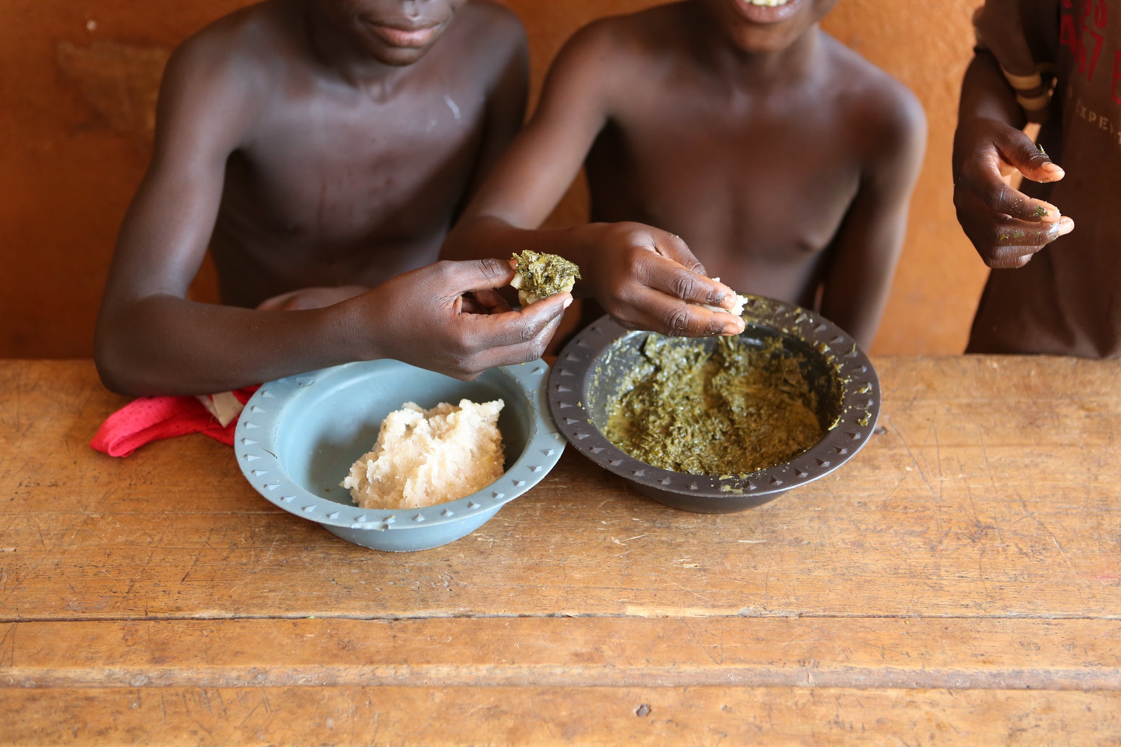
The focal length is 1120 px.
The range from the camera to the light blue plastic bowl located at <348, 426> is 885 millimeters.
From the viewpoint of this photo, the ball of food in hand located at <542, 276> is 778 millimeters away.
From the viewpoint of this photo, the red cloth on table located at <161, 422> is 892 millimeters away.
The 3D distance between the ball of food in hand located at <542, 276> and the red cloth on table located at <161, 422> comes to 342 millimeters.
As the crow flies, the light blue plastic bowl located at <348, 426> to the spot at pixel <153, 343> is 164 millimeters.
